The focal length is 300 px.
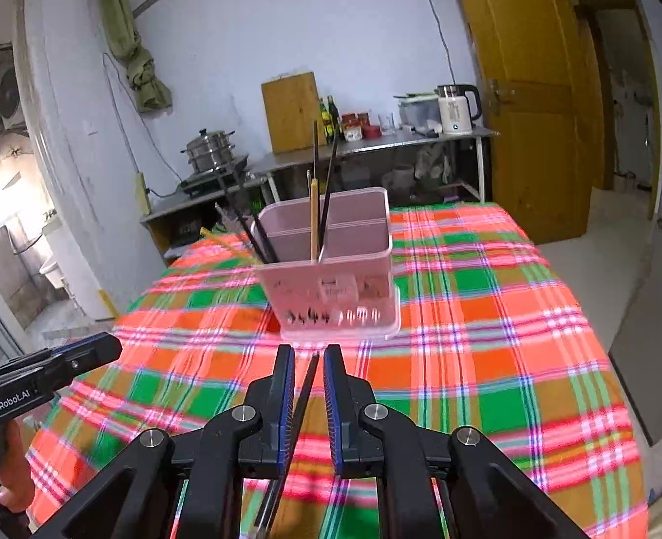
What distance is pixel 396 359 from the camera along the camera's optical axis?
11.91 inches

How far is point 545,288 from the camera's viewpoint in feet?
1.034

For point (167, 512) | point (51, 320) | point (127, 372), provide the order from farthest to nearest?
point (51, 320) > point (127, 372) > point (167, 512)

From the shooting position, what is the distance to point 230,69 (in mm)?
1425

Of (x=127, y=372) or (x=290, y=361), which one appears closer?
(x=290, y=361)

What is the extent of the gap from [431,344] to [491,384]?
0.084 metres

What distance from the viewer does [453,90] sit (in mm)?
1106

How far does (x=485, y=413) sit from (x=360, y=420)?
21.1 cm

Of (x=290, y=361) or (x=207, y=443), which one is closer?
(x=207, y=443)

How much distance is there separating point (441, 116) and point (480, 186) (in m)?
0.395

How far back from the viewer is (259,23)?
4.188ft

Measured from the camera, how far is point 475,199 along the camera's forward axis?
1.438 metres

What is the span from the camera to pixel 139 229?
4.472 ft

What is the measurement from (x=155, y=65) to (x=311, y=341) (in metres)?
2.013

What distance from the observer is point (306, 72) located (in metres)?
1.419

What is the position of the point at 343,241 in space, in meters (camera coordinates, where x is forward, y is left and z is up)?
(0.326, -0.013, 0.031)

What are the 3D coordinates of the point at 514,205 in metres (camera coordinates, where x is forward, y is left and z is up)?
(1.443, -1.047, 0.368)

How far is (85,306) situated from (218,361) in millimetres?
2120

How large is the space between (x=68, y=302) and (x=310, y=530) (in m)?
3.506

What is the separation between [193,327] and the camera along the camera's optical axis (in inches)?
16.52

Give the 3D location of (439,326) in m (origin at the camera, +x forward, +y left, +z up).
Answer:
(0.326, -0.125, -0.064)

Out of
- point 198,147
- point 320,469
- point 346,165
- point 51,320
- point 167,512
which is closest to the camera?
point 167,512

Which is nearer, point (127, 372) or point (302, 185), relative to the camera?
point (127, 372)
